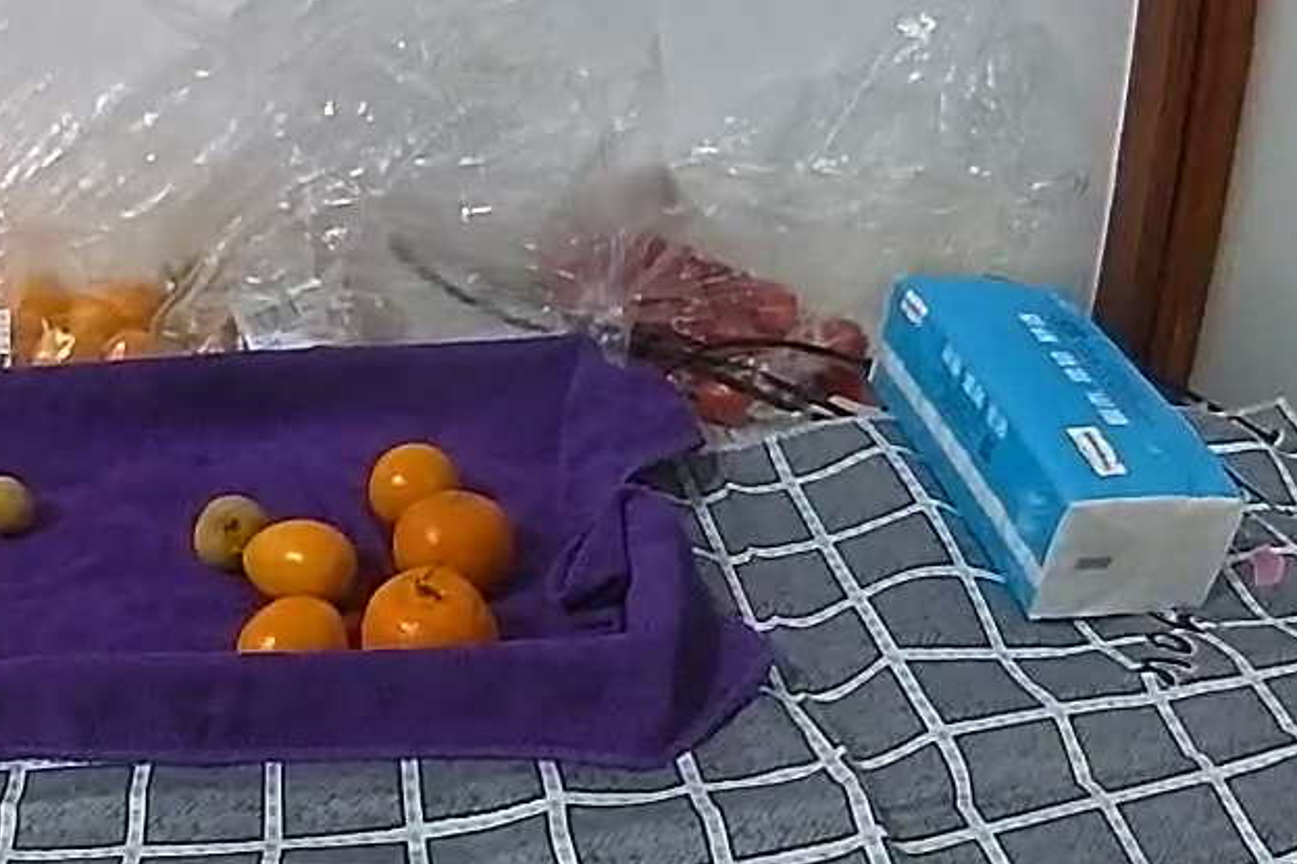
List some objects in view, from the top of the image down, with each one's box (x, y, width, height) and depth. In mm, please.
blue tissue box: [872, 275, 375, 343], 409 mm
orange fruit: [368, 441, 92, 86], 472 mm
orange fruit: [391, 487, 125, 106], 439 mm
orange fruit: [241, 518, 117, 84], 432 mm
orange fruit: [360, 566, 138, 84], 391 mm
orange fruit: [235, 595, 113, 59], 399 mm

